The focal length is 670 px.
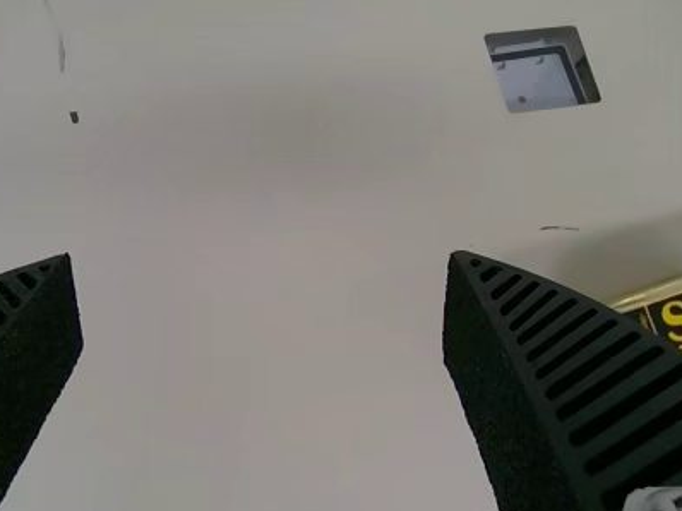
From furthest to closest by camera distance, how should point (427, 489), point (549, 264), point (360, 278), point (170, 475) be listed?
point (549, 264), point (360, 278), point (427, 489), point (170, 475)

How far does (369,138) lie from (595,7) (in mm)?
175

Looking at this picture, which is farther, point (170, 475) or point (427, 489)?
point (427, 489)

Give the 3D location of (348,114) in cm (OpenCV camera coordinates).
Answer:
(0.4, -7.5, 35.6)

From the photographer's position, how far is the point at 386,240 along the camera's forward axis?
0.340 m

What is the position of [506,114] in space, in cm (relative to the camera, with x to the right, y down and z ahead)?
(9.1, -7.9, 37.7)

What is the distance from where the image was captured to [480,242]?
1.153 ft

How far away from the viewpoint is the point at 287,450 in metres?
0.301

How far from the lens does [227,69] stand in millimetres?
348

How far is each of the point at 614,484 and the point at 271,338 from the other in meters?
0.246

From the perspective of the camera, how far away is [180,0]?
13.92 inches

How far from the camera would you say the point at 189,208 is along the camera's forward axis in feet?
1.058

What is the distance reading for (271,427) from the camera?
302 mm

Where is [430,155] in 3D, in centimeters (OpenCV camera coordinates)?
(4.7, -5.3, 36.0)

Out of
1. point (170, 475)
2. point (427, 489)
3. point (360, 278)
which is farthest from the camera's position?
point (360, 278)

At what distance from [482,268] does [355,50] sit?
0.890 ft

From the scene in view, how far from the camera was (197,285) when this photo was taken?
0.313m

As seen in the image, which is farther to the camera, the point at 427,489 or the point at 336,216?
the point at 336,216

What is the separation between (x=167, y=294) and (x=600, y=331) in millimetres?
239

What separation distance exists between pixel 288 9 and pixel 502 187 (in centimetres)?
15.2

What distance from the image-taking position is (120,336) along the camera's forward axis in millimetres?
299

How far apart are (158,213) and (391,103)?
0.138 m

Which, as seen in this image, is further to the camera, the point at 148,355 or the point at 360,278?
the point at 360,278
